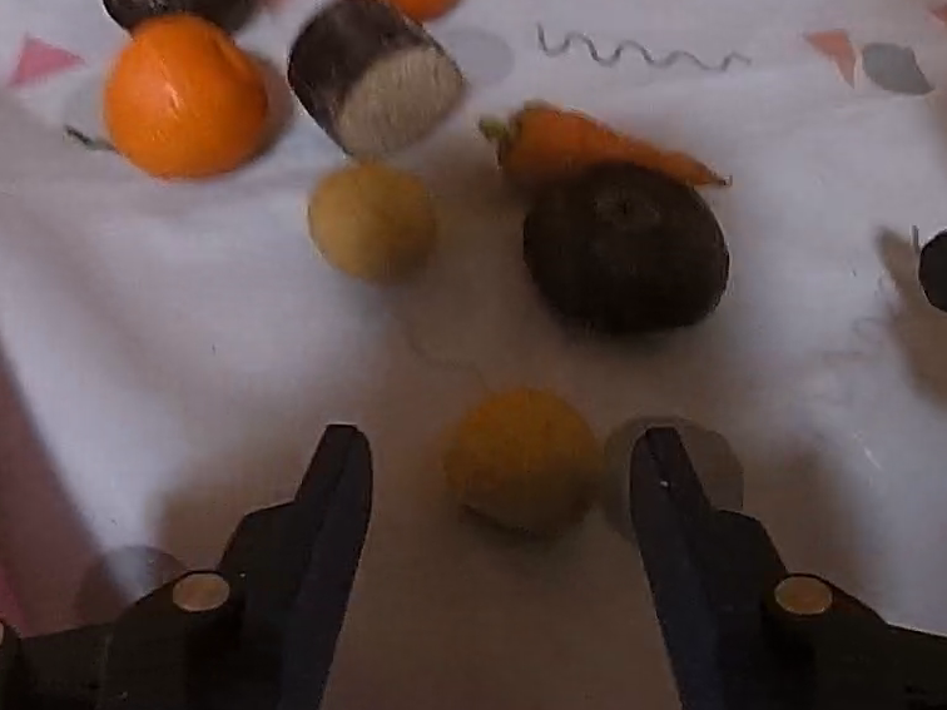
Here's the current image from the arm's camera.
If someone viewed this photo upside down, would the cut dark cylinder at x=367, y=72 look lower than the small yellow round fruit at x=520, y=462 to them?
yes
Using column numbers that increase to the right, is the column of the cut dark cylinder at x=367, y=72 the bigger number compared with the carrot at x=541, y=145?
no
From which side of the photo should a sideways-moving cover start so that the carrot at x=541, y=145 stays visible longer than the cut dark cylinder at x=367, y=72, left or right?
left
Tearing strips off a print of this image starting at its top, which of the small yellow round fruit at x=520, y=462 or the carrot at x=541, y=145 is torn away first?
the carrot
